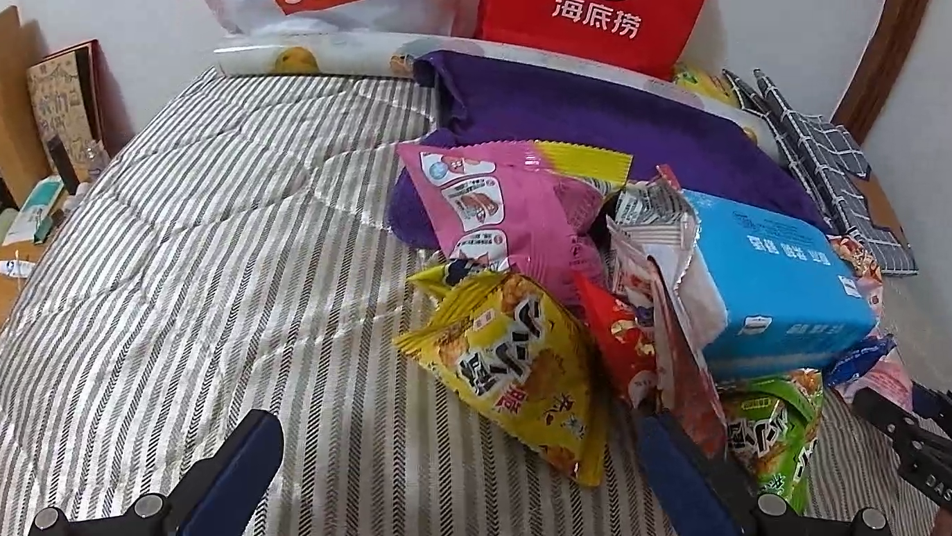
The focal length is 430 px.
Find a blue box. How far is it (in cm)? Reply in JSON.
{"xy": [798, 309], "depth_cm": 14.9}
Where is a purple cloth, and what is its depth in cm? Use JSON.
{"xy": [494, 99], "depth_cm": 33.5}
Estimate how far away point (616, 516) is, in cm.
13.8
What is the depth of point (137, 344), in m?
0.150
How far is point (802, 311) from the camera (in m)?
0.149
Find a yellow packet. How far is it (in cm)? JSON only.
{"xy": [501, 344], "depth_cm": 13.2}
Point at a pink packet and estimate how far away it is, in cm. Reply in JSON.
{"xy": [497, 215], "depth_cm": 15.3}
